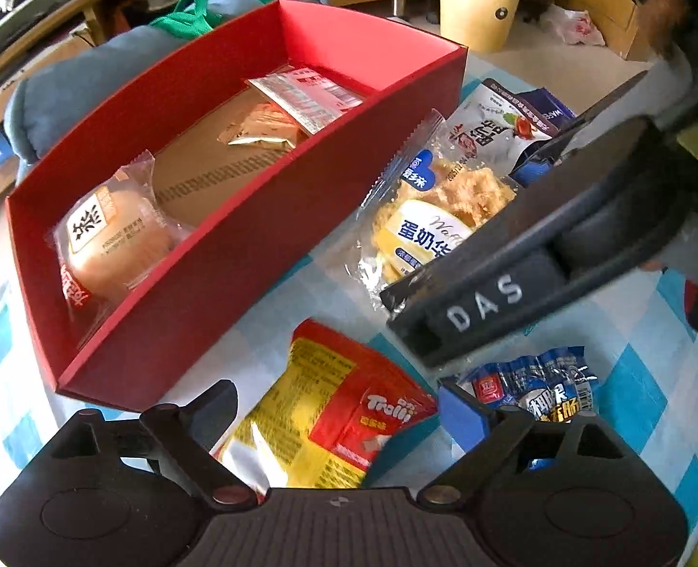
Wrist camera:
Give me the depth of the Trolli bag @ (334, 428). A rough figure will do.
Somewhere near 5 inches.
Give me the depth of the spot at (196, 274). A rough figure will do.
Somewhere near 5 inches.
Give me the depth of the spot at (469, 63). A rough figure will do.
Somewhere near 11 inches.
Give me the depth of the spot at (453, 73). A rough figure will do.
Somewhere near 7 inches.
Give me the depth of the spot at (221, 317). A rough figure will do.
Somewhere near 7 inches.
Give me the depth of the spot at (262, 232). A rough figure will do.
Somewhere near 6 inches.
